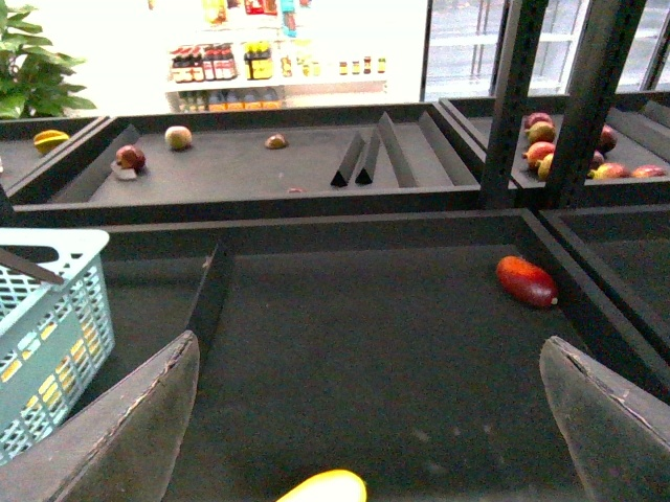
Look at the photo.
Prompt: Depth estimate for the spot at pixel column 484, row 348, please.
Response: approx. 63.3 cm

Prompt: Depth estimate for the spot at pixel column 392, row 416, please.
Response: approx. 53.9 cm

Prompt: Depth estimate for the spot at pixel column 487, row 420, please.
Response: approx. 53.1 cm

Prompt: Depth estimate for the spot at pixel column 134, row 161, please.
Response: approx. 121.2 cm

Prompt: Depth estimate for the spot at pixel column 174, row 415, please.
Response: approx. 8.5 cm

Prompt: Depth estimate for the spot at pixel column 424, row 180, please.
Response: approx. 109.4 cm

